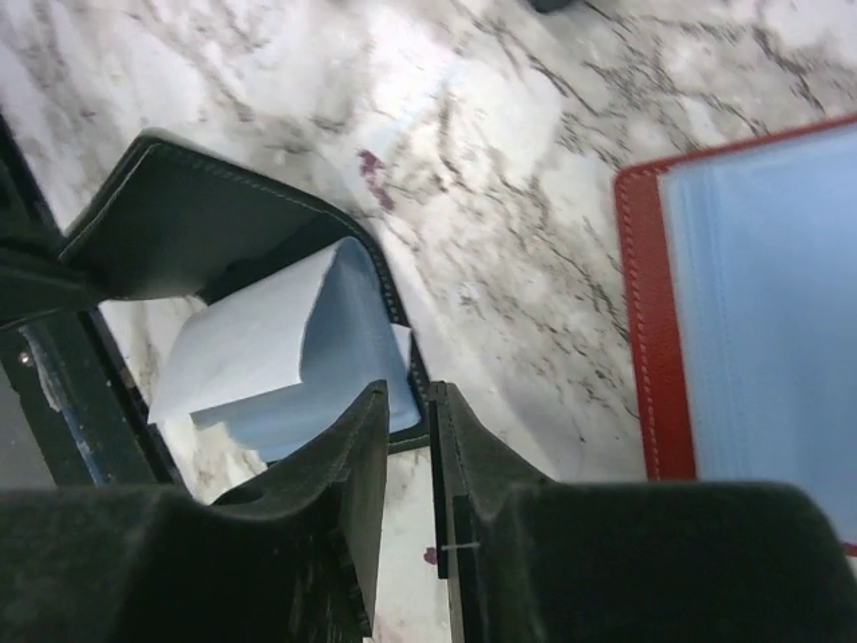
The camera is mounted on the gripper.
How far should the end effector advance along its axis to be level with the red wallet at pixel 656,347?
0.005 metres
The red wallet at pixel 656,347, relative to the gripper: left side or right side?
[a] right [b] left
[a] right
